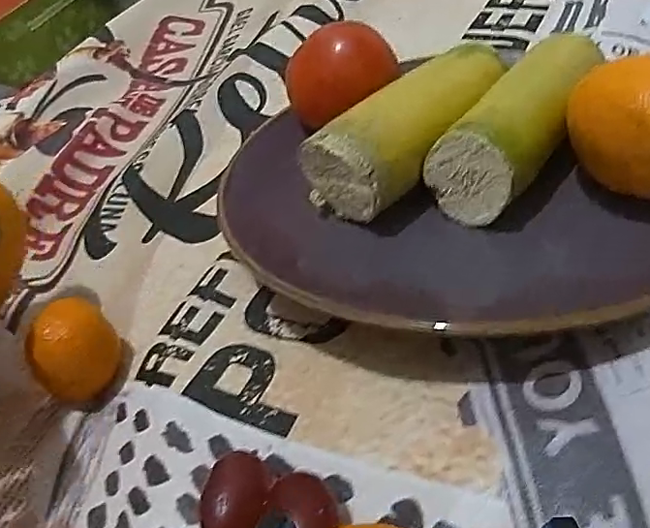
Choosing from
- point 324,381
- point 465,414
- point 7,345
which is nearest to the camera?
point 465,414

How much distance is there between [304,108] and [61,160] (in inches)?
6.48

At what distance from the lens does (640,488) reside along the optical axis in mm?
120

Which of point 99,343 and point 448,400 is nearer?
point 448,400

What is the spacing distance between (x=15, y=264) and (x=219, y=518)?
12.3cm

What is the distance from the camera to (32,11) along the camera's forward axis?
1277 mm

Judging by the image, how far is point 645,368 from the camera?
142 mm

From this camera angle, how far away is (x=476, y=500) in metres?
0.131

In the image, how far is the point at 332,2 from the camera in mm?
374

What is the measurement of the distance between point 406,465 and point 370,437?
14 millimetres

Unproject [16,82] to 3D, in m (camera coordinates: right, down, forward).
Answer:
(-0.739, -0.462, 1.260)

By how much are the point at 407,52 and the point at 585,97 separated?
16.9 centimetres

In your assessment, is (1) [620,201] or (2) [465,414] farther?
(1) [620,201]

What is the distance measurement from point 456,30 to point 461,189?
18.7 centimetres

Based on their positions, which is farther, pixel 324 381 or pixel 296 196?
pixel 296 196

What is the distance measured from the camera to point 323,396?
6.75 inches

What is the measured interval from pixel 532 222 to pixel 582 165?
0.093ft

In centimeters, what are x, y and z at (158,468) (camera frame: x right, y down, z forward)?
(-5.1, 5.9, 16.8)

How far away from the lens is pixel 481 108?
7.65 inches

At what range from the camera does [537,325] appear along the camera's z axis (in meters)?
0.138

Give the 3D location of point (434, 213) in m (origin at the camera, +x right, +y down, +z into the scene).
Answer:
(0.037, -0.018, 0.206)

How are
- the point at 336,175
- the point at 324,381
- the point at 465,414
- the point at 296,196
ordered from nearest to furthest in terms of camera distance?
1. the point at 465,414
2. the point at 324,381
3. the point at 336,175
4. the point at 296,196

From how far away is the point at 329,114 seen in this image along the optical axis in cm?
24.0
